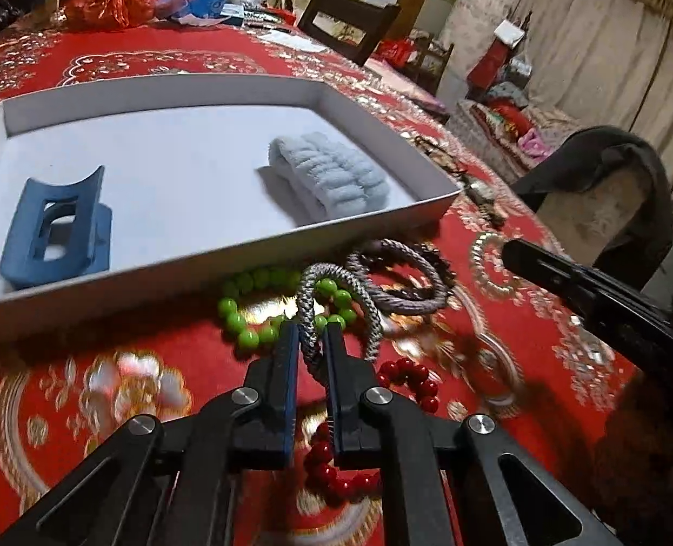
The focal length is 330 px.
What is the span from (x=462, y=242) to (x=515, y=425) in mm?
158

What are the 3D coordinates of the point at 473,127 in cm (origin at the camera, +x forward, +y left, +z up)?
(242.2, -116.4, 118.8)

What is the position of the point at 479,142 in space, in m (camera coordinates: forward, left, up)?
(2.396, -1.185, 1.037)

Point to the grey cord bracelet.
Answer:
[307,305]

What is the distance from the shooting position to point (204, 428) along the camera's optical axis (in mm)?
66

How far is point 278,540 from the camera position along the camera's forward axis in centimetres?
9.3

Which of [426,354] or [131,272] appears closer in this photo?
[131,272]

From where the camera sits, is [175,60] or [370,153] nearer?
[370,153]

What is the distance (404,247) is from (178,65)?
0.376 meters

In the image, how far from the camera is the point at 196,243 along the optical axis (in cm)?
16.6

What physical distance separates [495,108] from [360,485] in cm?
328.3

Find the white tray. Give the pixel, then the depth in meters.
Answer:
(215, 87), 0.264 meters

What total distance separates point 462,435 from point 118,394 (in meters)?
0.122

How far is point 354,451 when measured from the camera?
0.229 ft

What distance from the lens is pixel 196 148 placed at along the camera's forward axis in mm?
221

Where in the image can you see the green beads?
(253, 332)

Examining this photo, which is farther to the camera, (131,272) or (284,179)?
(284,179)

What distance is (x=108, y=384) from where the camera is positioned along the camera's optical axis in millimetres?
106

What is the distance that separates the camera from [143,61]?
0.316 m

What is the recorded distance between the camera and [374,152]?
0.312 meters
